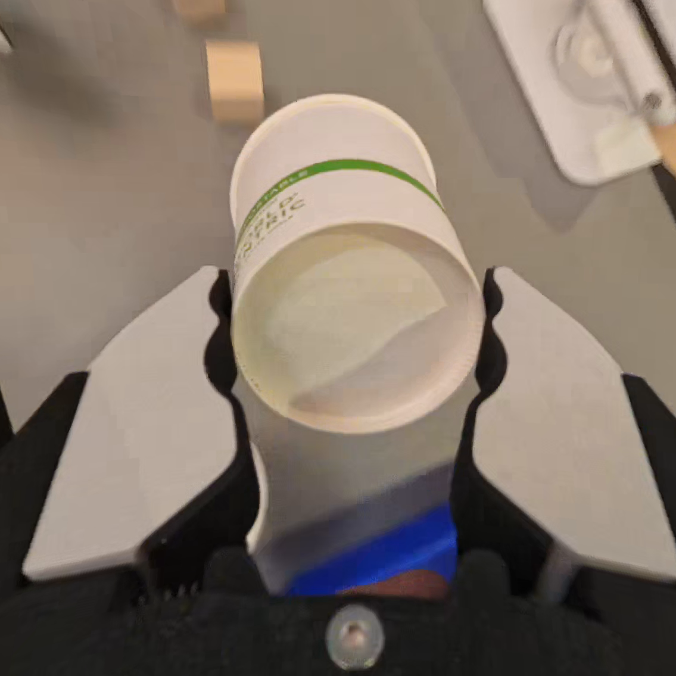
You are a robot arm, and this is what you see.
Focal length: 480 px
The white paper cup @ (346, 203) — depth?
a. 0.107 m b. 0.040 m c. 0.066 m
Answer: a
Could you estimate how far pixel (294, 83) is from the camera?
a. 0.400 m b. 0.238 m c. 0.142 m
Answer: a
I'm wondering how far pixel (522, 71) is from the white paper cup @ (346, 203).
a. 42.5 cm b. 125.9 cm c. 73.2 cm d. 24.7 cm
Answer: a
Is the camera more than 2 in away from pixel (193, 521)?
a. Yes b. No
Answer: a
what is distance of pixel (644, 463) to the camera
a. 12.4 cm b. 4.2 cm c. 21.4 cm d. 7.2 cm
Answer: d
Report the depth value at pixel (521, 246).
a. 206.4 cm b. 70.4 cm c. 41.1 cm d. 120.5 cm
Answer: c
